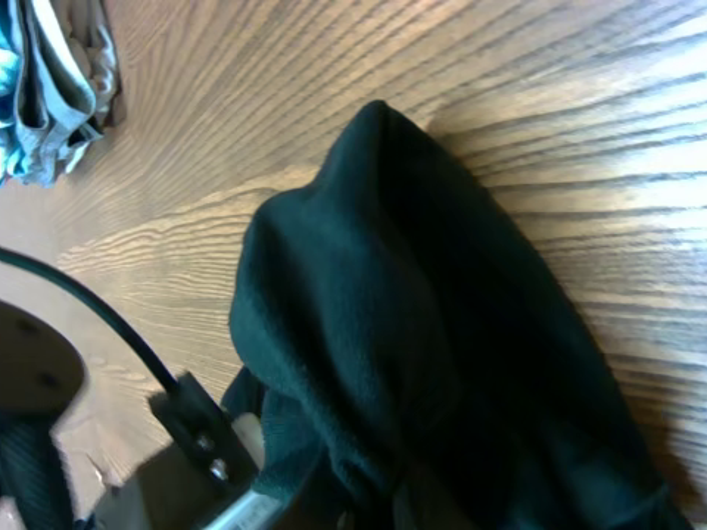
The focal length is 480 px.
**Does the spot at pixel [80, 36] or the spot at pixel [637, 145] sit farther from the camera?**
spot at pixel [80, 36]

**Give the depth of the spot at pixel [588, 152] relative to the camera. Use meters.**
0.142

**Which one is more distant from the lens: the spot at pixel [573, 184] or the spot at pixel [125, 430]?**
spot at pixel [125, 430]

**Distance of the spot at pixel [631, 424] from the lens in meters?**
0.143

**what depth is the spot at pixel [454, 333] at
Use meters.**
0.164

**The spot at pixel [637, 145] from the spot at pixel [125, 430], distance in meters?**
0.712

**What's the as-the-crow-flies distance from the spot at pixel [588, 152] to the spot at pixel [631, 424] in meters?**
0.085

**how far away is the spot at pixel [80, 36] from the spot at pixel [573, 184]
Use meters.**
0.441

